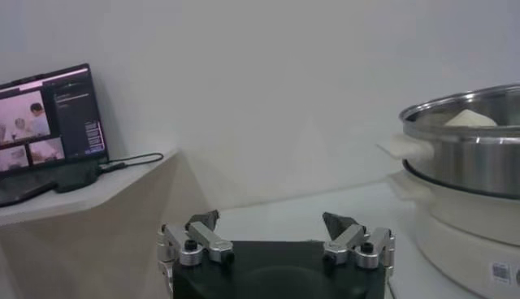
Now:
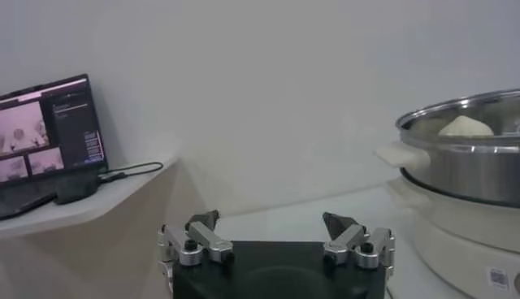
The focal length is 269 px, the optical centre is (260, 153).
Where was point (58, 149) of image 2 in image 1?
[59, 139]
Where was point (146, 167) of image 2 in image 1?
[146, 158]
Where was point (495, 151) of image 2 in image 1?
[500, 142]
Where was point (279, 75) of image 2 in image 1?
[282, 68]
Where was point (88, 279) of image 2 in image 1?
[88, 270]
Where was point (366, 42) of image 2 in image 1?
[371, 35]
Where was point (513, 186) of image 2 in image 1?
[518, 178]
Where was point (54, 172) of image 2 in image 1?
[54, 162]
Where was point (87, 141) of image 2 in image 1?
[88, 132]
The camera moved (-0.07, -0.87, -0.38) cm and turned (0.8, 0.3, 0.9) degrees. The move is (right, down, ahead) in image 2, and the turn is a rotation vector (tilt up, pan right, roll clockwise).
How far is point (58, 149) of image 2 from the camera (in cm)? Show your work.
Match in image 1: (59, 139)
Lens distortion: small
With the camera's turn undone = (59, 139) rotated by (-0.8, -0.3, -0.9) degrees = (57, 146)
Shift in y = 146 - 149 = -3 px, too small to triangulate
Depth by eye ≈ 69.0 cm
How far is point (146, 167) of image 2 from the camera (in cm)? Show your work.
Match in image 1: (146, 158)
Lens distortion: small
With the camera's turn undone = (146, 158) rotated by (-0.8, -0.3, -0.9) degrees = (144, 164)
Shift in y = 164 - 167 = -3 px, too small to triangulate
Depth by eye ≈ 61.1 cm
